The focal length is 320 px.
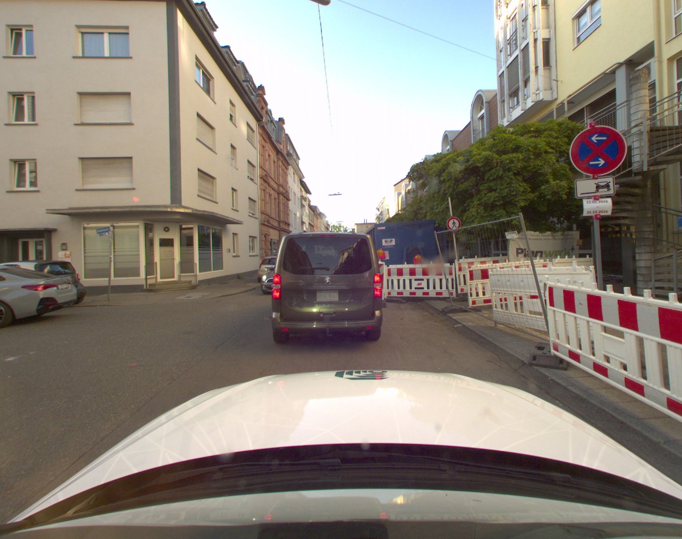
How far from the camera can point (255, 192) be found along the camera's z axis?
2491cm

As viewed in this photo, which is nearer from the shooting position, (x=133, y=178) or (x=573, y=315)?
(x=573, y=315)

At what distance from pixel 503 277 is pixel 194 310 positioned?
808 cm

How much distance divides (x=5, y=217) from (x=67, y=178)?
294 centimetres

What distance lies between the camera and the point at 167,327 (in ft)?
23.7

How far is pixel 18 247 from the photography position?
14275mm

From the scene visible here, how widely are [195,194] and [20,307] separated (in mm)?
8542

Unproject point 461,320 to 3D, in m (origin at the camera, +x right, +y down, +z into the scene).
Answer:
(2.61, 1.08, 6.83)

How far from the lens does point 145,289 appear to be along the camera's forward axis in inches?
544

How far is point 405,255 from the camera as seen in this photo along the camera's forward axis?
11112mm

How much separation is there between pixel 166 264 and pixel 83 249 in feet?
10.00

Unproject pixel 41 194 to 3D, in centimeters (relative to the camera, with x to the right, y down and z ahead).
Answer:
(-1231, -310, 1367)

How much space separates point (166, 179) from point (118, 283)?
4682 millimetres

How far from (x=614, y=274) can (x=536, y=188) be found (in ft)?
24.4

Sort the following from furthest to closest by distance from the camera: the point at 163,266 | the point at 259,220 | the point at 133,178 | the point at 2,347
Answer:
the point at 259,220, the point at 163,266, the point at 133,178, the point at 2,347

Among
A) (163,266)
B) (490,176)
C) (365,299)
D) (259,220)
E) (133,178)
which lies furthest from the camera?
(259,220)

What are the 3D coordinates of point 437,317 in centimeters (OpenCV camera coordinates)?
(228, 110, 747)

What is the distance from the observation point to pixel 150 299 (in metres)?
12.4

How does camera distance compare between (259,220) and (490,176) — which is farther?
(259,220)

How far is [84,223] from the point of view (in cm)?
1370

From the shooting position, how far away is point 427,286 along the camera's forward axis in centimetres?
1134

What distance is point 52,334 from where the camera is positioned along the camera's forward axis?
7046mm

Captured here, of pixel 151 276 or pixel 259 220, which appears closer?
pixel 151 276
